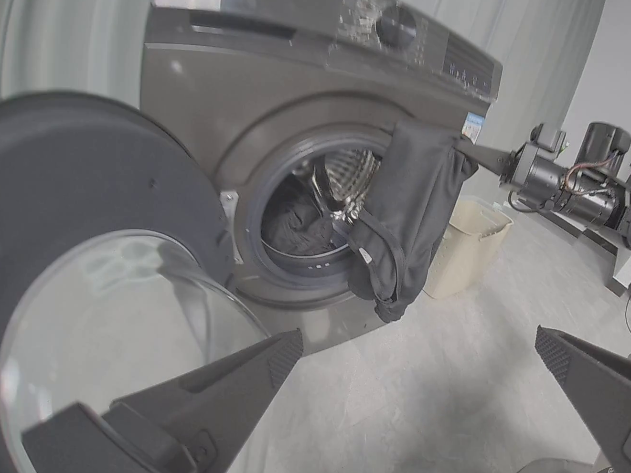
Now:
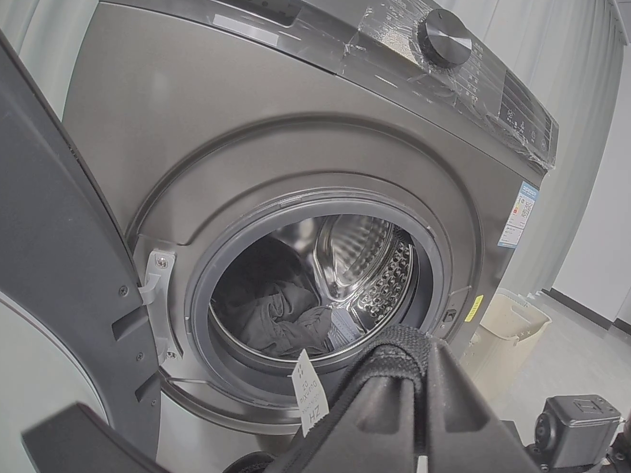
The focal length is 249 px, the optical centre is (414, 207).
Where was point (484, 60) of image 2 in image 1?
[429, 31]
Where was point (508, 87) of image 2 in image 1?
[451, 46]
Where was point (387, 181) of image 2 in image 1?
[364, 126]
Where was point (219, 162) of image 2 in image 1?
[259, 132]
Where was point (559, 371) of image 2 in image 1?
[526, 269]
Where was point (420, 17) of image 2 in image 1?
[377, 14]
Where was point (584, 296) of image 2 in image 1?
hidden
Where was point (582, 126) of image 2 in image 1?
[559, 45]
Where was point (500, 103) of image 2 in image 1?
[443, 61]
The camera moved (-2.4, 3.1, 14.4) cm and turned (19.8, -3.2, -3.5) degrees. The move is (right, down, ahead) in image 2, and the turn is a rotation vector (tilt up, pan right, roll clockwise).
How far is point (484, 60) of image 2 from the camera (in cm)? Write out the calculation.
Match in image 1: (429, 31)
Lens distortion: too large to triangulate
Estimated depth ≈ 26.2 cm
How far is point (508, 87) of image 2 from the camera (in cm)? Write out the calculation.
Match in image 1: (451, 46)
Lens distortion: too large to triangulate
Estimated depth ≈ 29.5 cm
